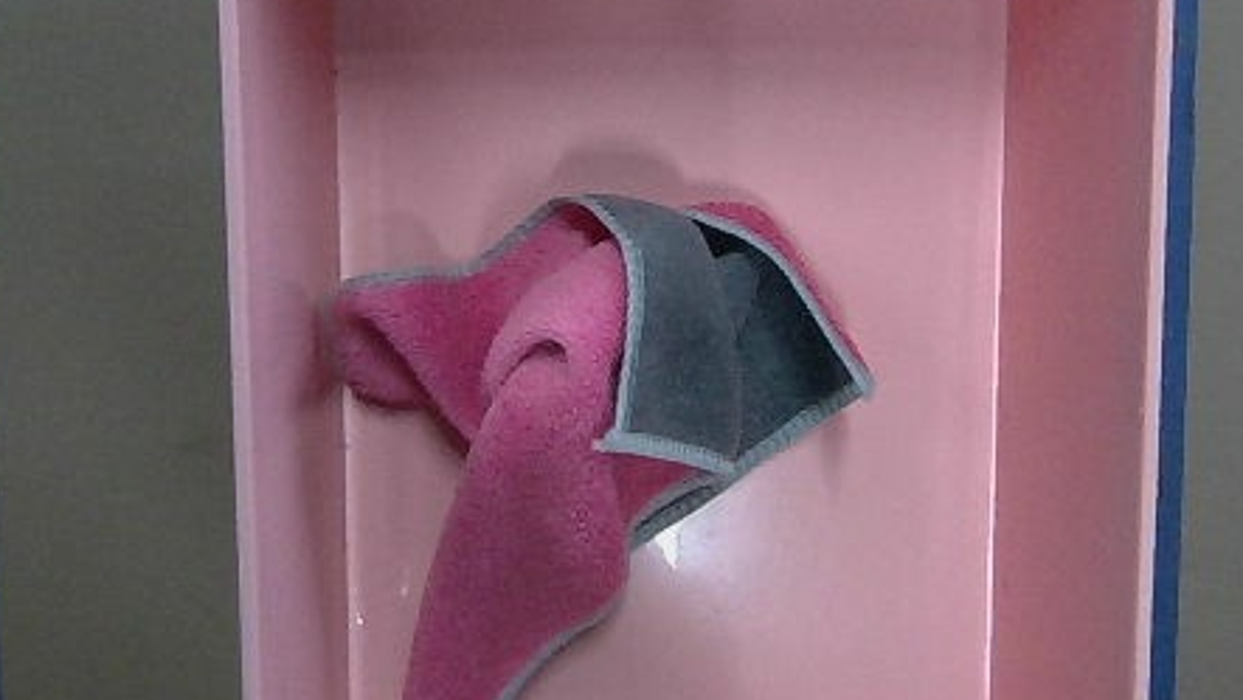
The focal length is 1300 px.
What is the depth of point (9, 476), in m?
0.422
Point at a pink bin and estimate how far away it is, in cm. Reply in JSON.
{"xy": [861, 690], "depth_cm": 45.1}
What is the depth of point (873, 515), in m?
0.448
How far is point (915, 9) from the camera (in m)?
0.438
